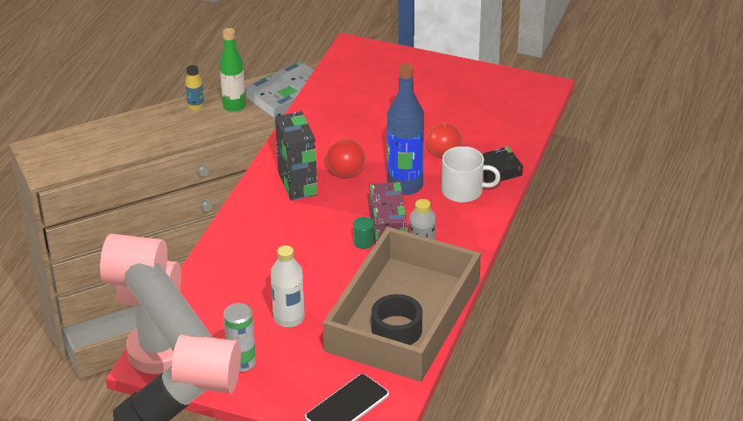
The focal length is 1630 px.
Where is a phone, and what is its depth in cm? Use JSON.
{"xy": [350, 401], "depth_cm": 298.2}
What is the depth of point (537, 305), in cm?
454.8
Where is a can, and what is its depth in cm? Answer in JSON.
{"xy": [241, 332], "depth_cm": 298.3}
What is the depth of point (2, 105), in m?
5.28
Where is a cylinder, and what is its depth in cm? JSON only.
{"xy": [363, 232], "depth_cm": 328.6}
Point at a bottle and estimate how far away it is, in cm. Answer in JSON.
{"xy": [406, 135], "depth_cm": 334.2}
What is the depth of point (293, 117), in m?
3.40
